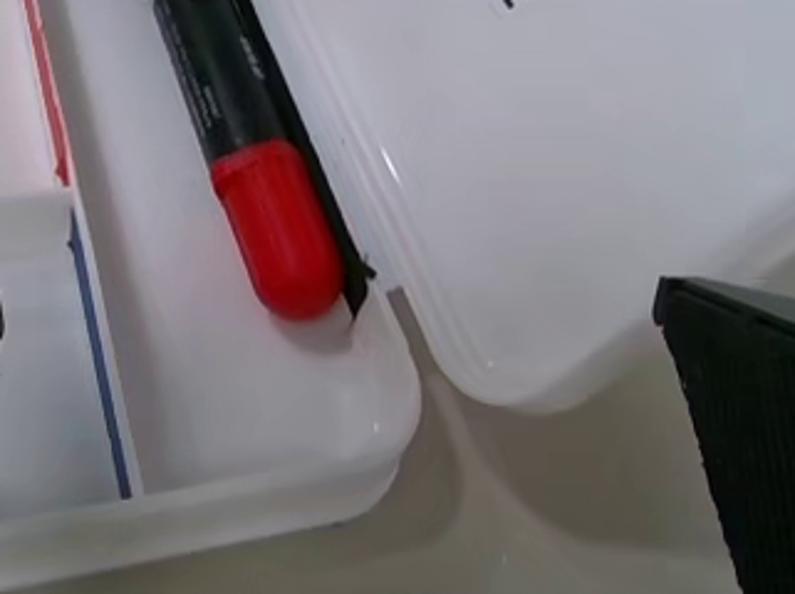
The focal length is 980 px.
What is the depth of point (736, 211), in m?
0.131
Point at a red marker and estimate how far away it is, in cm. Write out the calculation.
Pixel: (261, 179)
Edge pixels: (194, 118), (263, 90)
Apparent size = sqrt((263 - 194)^2 + (118 - 90)^2) = 74 px
True size: about 1.5 cm
Depth = focal length * true size / apparent size = 980 * 1.5 / 74 = 19.9 cm
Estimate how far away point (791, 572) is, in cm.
7.7
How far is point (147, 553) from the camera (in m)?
0.144
